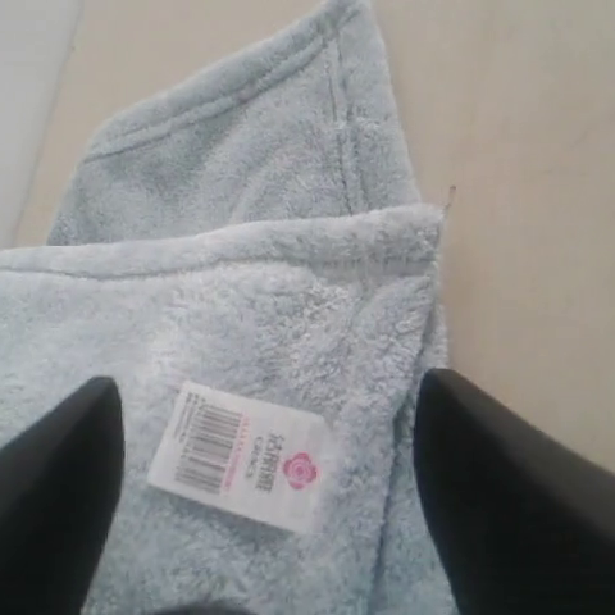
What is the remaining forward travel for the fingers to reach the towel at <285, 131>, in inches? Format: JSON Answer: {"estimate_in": 5.6}
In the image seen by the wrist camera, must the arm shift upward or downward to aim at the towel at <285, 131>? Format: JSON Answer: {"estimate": "up"}
